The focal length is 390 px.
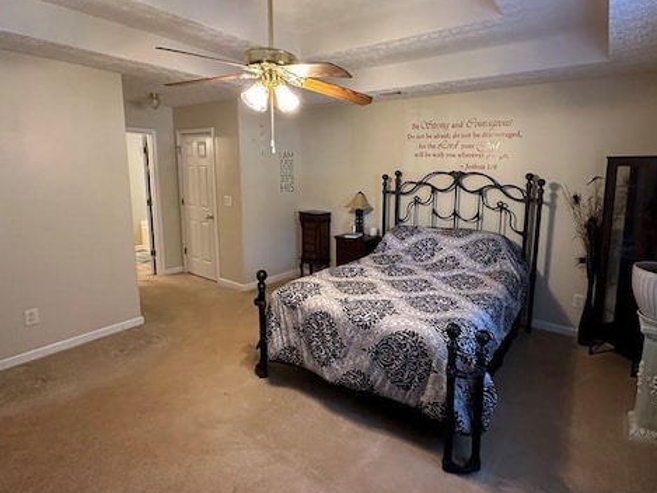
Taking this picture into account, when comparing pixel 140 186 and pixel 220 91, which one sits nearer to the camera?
pixel 220 91

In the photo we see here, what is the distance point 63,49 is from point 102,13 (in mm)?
384

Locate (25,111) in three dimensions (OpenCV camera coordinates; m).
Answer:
(-2.15, -0.99, 2.96)

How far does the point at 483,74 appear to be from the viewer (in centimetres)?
284

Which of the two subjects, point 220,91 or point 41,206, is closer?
point 41,206

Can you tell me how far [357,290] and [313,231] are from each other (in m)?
2.25

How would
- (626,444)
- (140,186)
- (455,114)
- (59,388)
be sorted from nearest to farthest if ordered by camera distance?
(626,444) → (59,388) → (455,114) → (140,186)

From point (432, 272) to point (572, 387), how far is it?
1243mm

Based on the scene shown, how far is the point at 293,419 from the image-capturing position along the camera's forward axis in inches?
94.7

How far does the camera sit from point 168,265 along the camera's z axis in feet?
17.9

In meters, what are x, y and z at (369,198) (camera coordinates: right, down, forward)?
(0.50, -0.58, 4.45)

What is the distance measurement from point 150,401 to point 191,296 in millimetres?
2029

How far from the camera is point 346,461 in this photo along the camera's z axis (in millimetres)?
2056

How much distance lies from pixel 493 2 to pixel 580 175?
5.77ft

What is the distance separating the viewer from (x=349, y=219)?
4712mm

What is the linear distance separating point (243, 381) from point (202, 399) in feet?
0.94

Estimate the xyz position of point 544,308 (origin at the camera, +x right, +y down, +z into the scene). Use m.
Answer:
(2.00, 0.57, 3.41)

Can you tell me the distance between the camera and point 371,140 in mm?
4274

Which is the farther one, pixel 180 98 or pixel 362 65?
pixel 180 98

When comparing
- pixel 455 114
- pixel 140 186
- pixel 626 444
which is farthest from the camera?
pixel 140 186

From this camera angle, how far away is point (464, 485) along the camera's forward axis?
1862 millimetres

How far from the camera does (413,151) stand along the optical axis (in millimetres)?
3948

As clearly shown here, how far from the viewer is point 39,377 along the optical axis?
9.87ft
